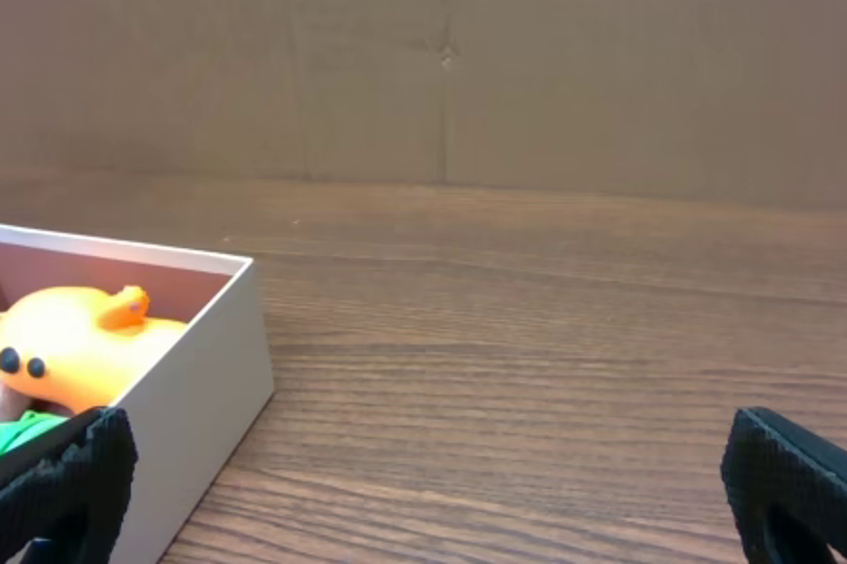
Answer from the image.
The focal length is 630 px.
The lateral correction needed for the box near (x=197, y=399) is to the left.
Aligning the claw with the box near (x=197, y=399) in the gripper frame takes 104 mm to the left and 126 mm down.
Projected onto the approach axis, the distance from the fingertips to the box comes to 154 mm.
